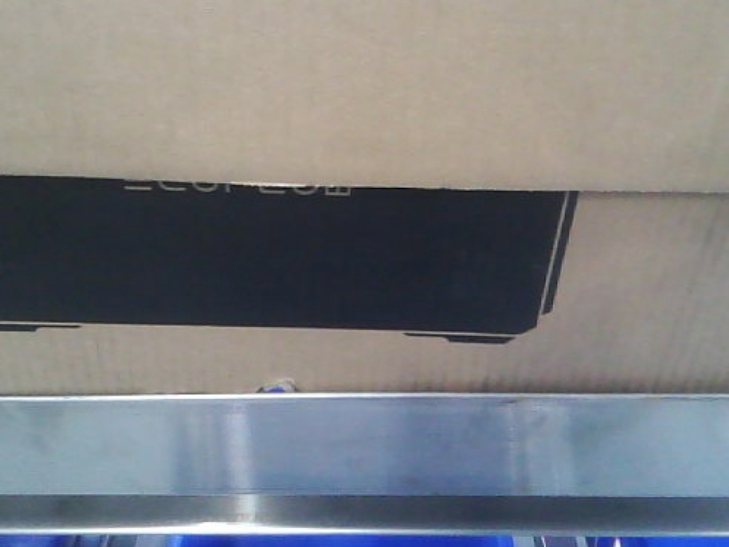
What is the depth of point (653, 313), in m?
0.298
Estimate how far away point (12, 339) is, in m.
0.304
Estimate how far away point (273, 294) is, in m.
0.293
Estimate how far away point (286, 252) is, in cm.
28.3
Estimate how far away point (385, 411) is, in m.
0.320
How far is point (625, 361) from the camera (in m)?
0.313
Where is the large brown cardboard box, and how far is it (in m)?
(206, 132), 0.240 m
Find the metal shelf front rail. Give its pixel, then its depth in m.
(170, 458), 0.337 m
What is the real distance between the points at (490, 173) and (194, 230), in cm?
11.4
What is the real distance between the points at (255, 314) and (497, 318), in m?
0.100
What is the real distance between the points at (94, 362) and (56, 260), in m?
0.054
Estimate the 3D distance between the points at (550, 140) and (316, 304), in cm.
11.5
